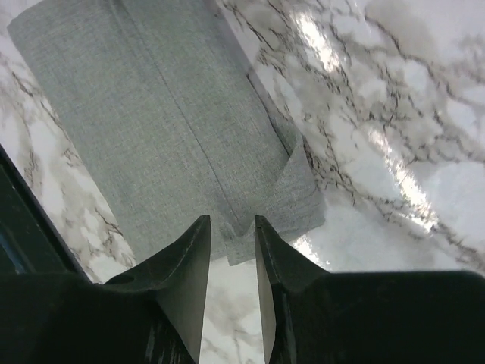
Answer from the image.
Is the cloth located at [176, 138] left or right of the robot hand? left
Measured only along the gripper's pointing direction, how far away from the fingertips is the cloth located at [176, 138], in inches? 4.1 in
